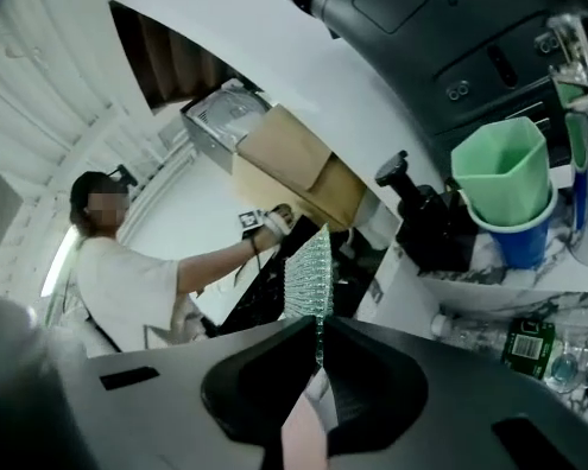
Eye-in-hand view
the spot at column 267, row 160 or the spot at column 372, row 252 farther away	The spot at column 372, row 252.
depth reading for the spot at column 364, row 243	46.5 in.
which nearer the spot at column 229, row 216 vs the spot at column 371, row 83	The spot at column 371, row 83.
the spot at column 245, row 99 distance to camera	49.7 in.
